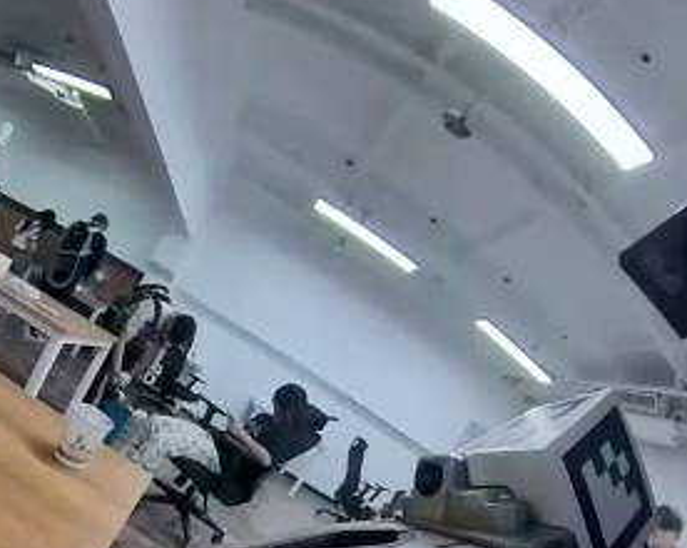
So how far away from us is point column 327, row 486 in this picture in centimetres? Round it.
434 cm from the camera.

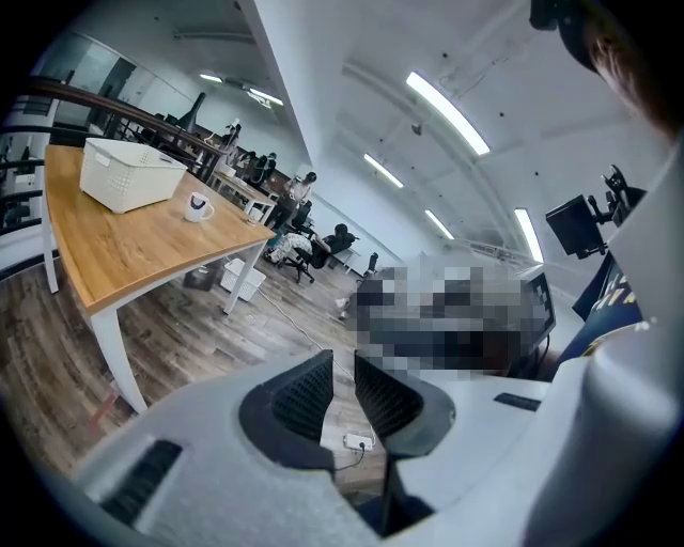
So how far away from us is point column 304, row 286 in this picture in centimetres? Round it.
244 cm from the camera.

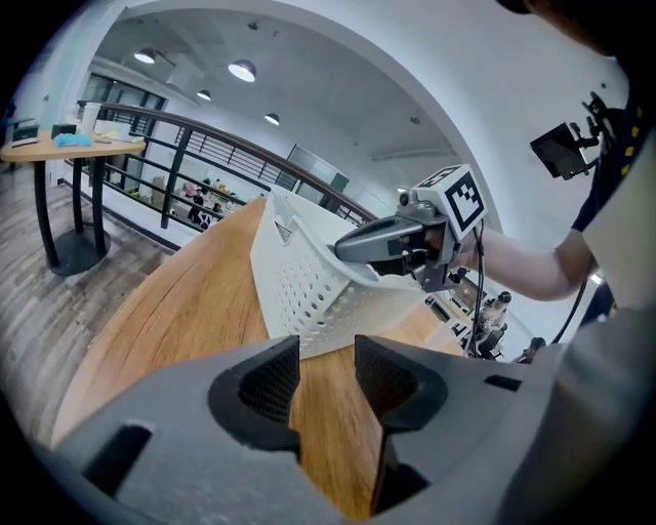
So how far away from us is point column 295, row 312 in this picture in centimetres? Round it.
13 cm from the camera.

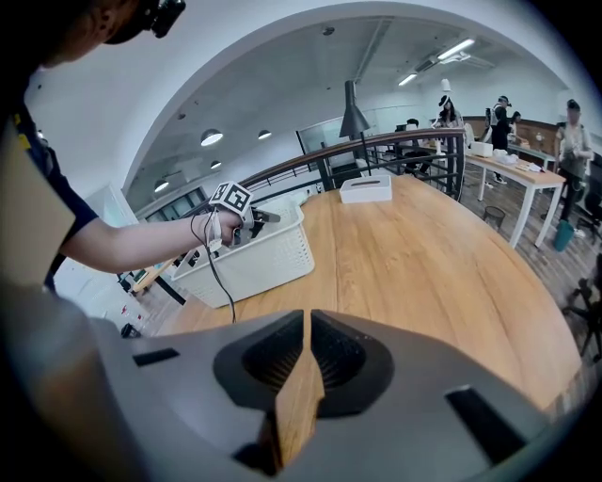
So how far away from us is point column 403, row 324 in this picture in centimetres? Round it.
19 cm from the camera.

